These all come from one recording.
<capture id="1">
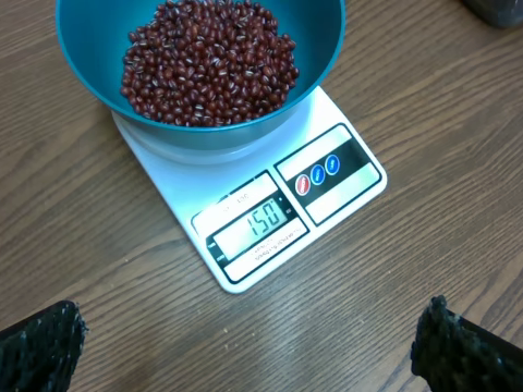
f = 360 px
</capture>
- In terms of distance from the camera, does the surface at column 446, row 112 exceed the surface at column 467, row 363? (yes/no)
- Yes.
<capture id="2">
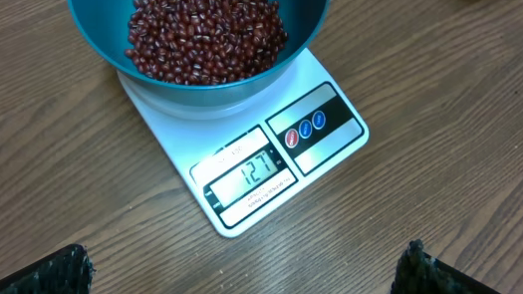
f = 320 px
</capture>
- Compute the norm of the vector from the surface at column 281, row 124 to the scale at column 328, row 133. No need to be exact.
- ~4 cm
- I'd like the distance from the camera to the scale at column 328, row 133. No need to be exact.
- Roughly 27 cm.
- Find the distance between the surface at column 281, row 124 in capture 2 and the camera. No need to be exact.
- 27 cm or so.
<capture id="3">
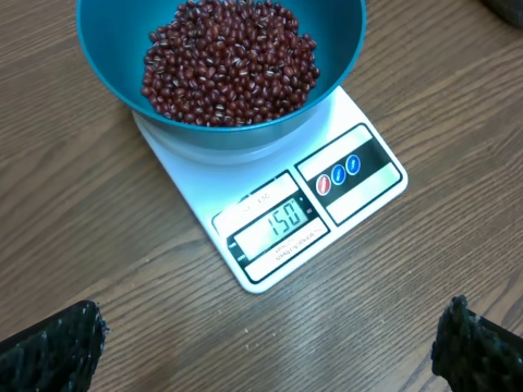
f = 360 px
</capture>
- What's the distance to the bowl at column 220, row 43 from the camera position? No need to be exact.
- It's 24 cm away.
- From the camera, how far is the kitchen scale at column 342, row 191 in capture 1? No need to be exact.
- It's about 27 cm away.
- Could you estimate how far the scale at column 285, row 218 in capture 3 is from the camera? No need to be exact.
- The depth is 25 cm.
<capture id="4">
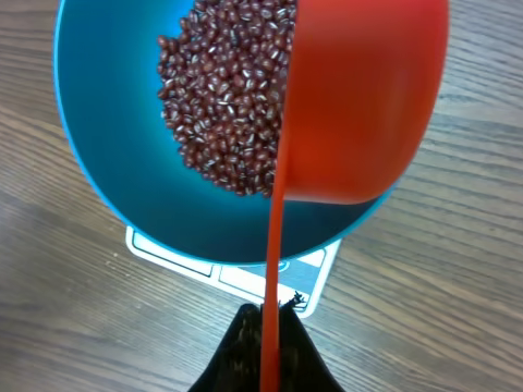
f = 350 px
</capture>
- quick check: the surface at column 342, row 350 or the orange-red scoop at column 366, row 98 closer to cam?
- The orange-red scoop at column 366, row 98.
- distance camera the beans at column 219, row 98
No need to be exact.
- Depth: 19 cm.
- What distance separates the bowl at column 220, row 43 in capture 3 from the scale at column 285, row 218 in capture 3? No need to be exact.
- About 13 cm.
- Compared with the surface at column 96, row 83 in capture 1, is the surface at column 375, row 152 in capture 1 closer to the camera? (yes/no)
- No.
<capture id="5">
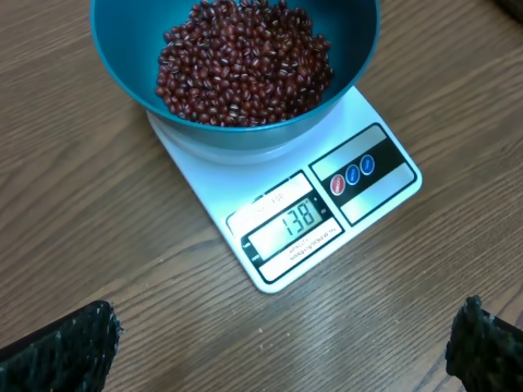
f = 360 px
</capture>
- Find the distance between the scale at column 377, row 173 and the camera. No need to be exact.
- 26 cm.
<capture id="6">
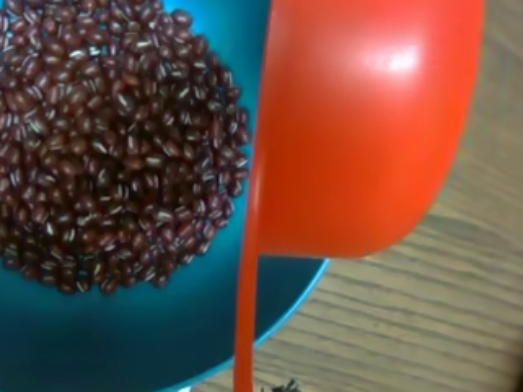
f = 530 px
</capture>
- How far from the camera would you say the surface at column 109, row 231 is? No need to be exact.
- Looks like 20 cm.
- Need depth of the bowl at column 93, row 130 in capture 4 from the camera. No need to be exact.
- 18 cm, roughly.
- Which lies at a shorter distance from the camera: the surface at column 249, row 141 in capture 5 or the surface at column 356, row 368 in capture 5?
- The surface at column 249, row 141 in capture 5 is in front.
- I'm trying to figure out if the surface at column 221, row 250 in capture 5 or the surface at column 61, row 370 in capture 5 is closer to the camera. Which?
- The surface at column 61, row 370 in capture 5 is closer to the camera.
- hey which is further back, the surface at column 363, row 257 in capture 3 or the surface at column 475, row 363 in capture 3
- the surface at column 363, row 257 in capture 3
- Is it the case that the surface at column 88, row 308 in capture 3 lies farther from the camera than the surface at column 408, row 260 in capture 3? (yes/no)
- No.
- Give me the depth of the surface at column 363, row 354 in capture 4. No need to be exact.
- 26 cm.
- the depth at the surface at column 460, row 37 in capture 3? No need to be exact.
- Around 33 cm.
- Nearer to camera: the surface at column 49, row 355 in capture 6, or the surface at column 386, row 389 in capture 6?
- It looks like the surface at column 49, row 355 in capture 6 is nearer.
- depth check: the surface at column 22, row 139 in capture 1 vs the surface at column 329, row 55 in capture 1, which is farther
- It's the surface at column 22, row 139 in capture 1.
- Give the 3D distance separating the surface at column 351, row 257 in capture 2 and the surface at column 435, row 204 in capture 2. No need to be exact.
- approx 9 cm
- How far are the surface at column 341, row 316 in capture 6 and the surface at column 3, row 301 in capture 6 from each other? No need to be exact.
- They're about 17 cm apart.
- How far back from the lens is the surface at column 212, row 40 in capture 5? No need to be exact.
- The depth is 25 cm.
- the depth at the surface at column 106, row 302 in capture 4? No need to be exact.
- Somewhere near 31 cm.
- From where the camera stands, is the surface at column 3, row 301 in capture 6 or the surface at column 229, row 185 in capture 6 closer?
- the surface at column 3, row 301 in capture 6
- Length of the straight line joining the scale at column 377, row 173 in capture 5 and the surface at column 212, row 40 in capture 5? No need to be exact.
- Close to 15 cm.
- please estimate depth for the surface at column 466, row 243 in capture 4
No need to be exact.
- Roughly 23 cm.
